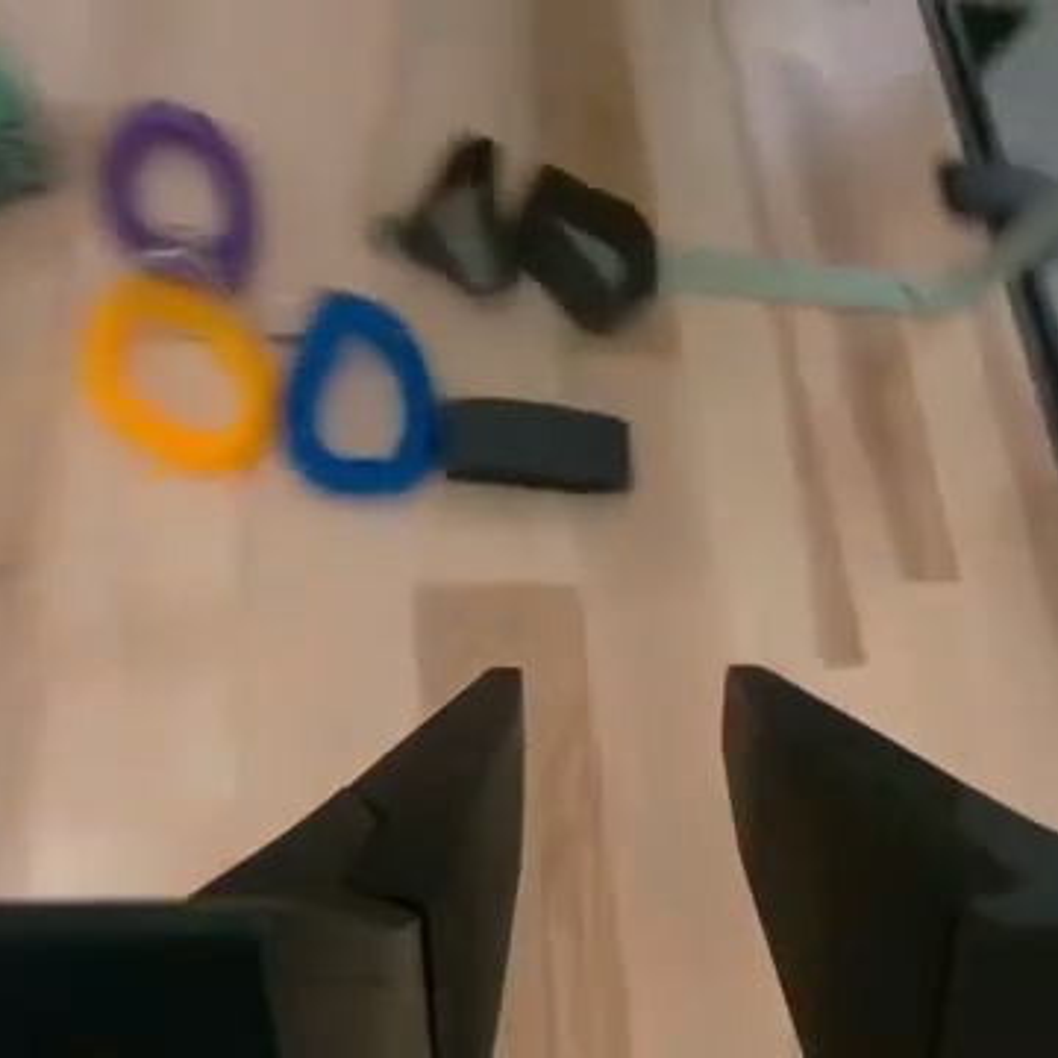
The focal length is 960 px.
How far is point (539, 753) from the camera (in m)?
0.245
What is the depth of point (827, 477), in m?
0.301
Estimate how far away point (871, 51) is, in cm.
38.2
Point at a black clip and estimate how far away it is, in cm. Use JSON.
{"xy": [533, 448], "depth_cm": 26.1}
